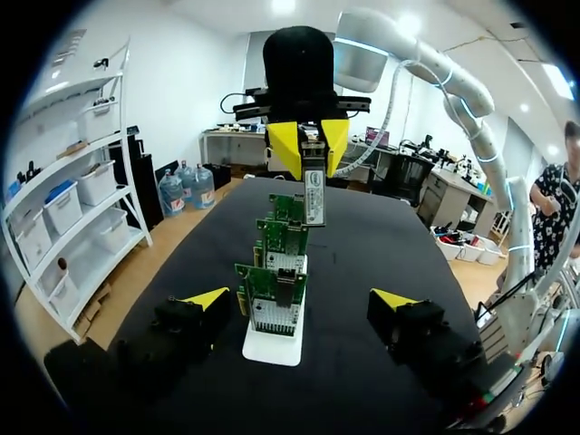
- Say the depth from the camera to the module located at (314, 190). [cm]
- about 12.8 centimeters
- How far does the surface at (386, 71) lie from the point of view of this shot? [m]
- about 2.066 meters
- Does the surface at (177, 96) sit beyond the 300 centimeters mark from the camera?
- no
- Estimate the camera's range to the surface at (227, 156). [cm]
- about 321.5 centimeters
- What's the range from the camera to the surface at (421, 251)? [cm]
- about 44.4 centimeters
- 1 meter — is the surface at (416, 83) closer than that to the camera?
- no
